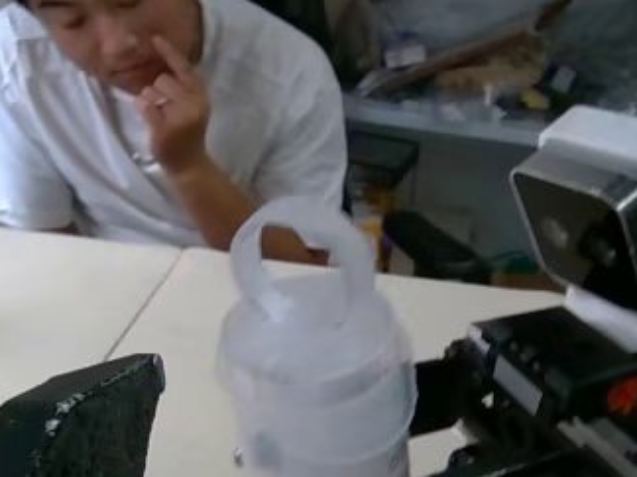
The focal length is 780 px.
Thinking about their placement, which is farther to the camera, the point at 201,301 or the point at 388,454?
the point at 201,301

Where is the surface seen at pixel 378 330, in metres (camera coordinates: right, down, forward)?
(0.013, 0.020, 0.167)

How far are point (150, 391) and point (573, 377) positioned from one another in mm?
132

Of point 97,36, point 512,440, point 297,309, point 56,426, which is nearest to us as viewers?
point 56,426

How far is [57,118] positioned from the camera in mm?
934

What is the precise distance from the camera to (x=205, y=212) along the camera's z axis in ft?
2.892

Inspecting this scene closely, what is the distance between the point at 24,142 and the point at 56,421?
3.054 ft

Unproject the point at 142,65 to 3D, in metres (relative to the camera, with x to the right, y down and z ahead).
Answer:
(-0.182, -0.178, 0.837)

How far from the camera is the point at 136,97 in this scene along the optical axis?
0.867 m

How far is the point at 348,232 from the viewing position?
0.175 metres

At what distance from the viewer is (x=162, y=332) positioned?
1.840 ft

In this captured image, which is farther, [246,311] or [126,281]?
[126,281]

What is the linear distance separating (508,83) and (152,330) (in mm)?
1157

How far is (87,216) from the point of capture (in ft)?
3.302

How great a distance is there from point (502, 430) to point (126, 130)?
2.590 ft

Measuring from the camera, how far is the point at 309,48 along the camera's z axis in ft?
3.117

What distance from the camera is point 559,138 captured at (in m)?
0.209
